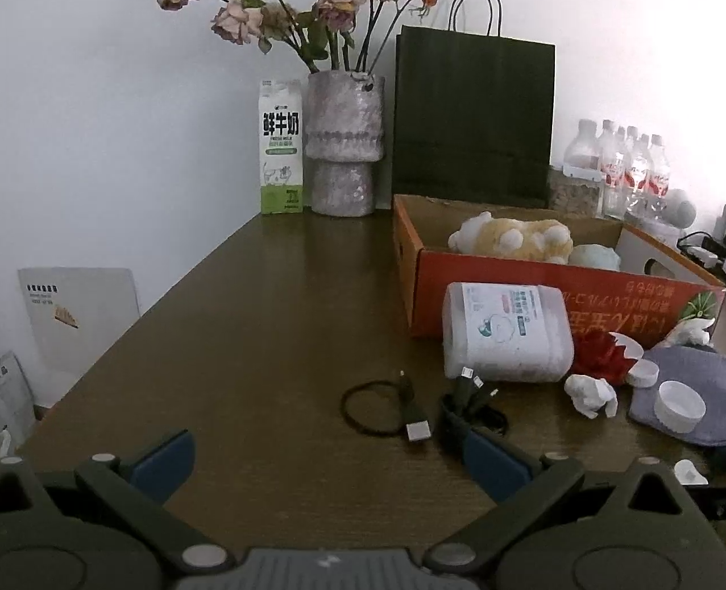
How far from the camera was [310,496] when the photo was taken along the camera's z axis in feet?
0.619

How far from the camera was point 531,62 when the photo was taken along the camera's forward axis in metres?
0.570

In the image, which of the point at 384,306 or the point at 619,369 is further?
the point at 384,306

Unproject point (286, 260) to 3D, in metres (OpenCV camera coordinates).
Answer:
(-0.090, -0.042, 0.496)

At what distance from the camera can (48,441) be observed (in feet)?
0.644

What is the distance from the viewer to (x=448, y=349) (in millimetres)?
277

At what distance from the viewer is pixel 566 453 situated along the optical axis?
0.218 meters

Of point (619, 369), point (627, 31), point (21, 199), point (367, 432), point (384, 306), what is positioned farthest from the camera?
point (21, 199)

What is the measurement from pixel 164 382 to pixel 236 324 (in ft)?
0.305

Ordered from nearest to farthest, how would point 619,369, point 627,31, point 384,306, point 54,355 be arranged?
point 619,369
point 384,306
point 627,31
point 54,355

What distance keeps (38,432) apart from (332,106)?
58.8 centimetres

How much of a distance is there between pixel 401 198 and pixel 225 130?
45.1 centimetres

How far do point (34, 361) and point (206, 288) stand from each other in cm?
108.7

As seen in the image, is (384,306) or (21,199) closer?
(384,306)

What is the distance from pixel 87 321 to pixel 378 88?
91.1cm

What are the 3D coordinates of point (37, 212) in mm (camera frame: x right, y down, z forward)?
(-823, -232, 839)

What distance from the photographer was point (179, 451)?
11.7 cm

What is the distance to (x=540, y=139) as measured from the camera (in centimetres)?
61.3

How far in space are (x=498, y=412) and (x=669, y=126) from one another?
2.737ft

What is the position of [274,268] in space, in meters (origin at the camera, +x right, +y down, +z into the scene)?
(-0.099, -0.030, 0.467)

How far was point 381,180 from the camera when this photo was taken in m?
0.734

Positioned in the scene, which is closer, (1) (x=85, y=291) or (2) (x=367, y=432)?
(2) (x=367, y=432)

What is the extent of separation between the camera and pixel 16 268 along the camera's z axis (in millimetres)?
907
